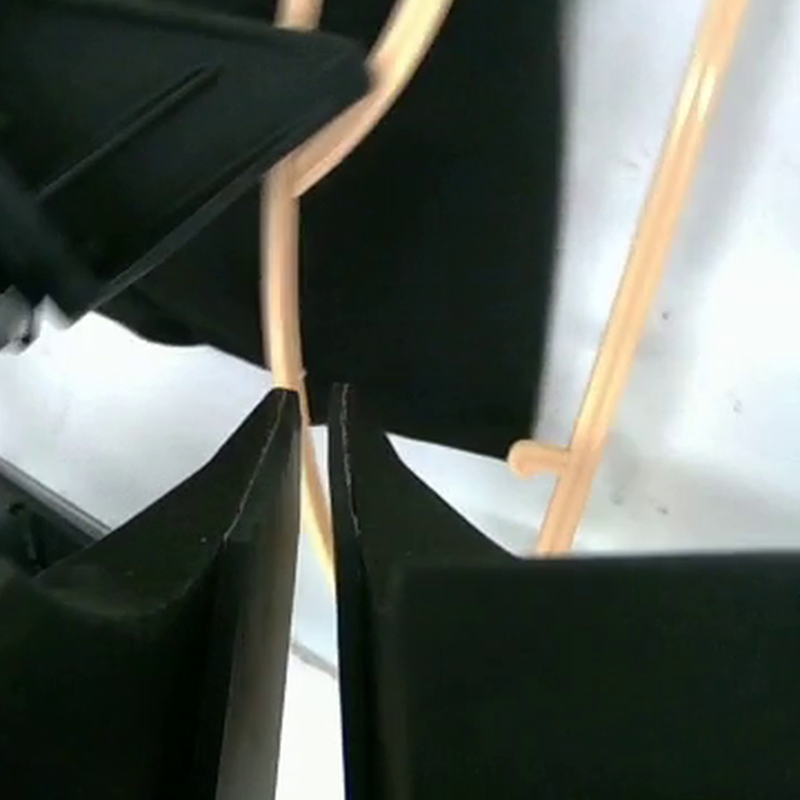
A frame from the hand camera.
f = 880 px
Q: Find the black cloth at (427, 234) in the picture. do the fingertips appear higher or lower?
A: lower
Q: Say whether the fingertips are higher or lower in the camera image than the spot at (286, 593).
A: higher
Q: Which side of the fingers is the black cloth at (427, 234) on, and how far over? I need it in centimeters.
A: 3.4 right
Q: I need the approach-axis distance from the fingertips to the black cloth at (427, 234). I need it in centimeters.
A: 13.3
